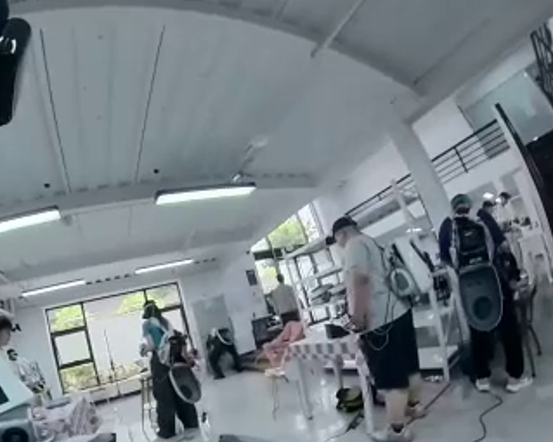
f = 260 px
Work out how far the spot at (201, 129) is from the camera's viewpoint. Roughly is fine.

The depth is 252 centimetres.

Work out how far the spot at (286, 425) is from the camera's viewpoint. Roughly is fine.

The depth is 210 centimetres.

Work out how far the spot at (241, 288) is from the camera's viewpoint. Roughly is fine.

The depth is 480 centimetres.

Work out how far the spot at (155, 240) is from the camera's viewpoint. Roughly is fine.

The depth is 415 centimetres.

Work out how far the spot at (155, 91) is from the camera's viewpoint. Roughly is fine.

The depth is 189 centimetres.

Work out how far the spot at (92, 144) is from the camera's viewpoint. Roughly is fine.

The depth is 196 centimetres.

